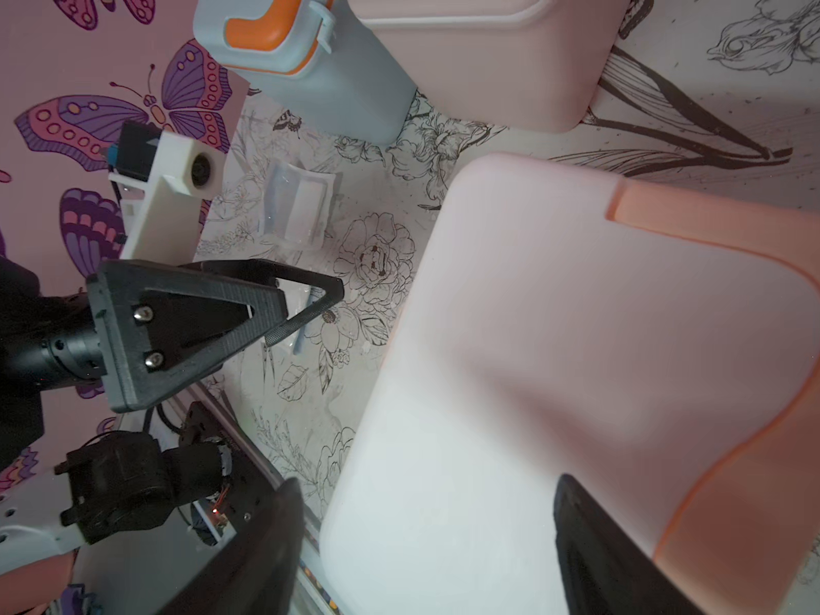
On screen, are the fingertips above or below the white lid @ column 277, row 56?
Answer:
below
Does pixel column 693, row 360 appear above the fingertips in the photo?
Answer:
yes
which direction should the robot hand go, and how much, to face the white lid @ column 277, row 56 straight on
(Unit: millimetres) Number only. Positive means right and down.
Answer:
[-118, -126]
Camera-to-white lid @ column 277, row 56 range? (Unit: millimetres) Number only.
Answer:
266
